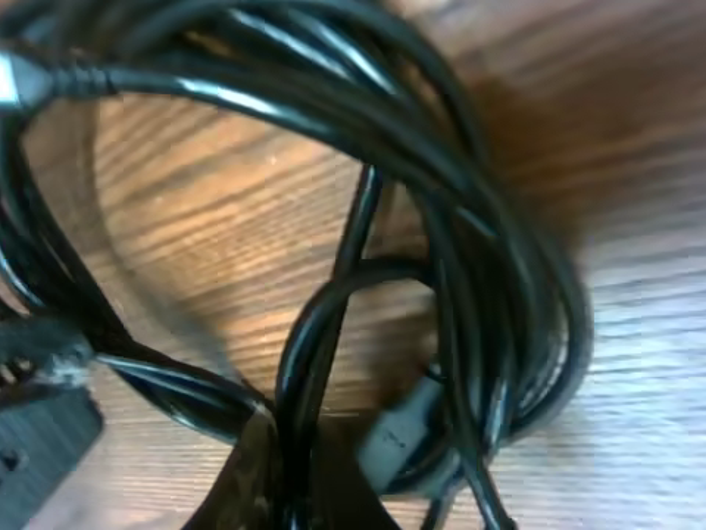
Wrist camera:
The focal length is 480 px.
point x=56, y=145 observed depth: 14 cm
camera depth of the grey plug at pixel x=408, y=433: 11 cm
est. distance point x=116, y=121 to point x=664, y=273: 13 cm
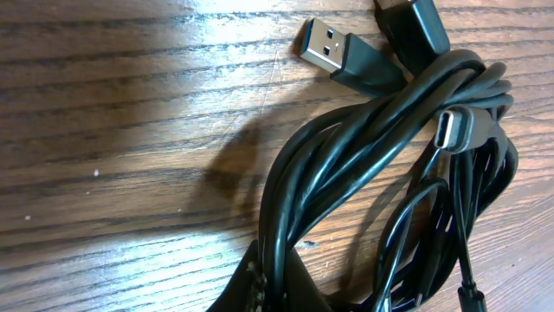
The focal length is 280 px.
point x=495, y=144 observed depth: 12 cm
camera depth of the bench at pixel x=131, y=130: 8 cm
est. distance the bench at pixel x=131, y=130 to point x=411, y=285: 15 cm
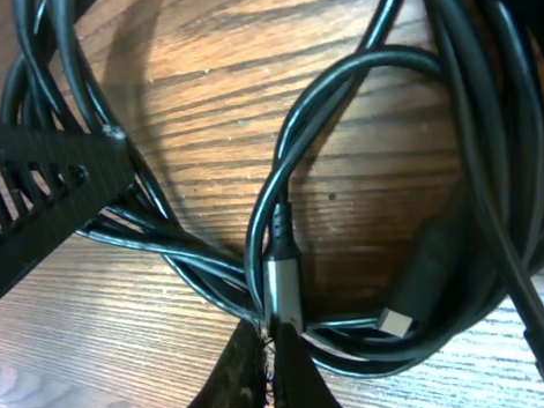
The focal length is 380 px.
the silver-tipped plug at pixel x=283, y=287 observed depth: 10 cm
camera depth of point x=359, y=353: 11 cm
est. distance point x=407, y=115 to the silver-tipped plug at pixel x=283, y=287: 5 cm
